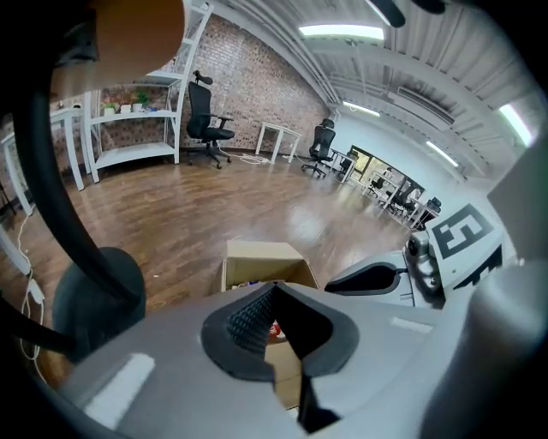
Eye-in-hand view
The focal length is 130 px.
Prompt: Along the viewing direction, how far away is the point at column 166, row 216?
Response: 0.67 m

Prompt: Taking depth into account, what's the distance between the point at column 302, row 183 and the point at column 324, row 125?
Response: 1.54 m

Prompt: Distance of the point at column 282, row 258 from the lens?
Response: 0.45 m

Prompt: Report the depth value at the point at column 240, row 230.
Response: 0.79 m

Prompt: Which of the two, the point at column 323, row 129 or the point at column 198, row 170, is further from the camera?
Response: The point at column 323, row 129

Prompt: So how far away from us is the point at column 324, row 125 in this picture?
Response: 2.27 m

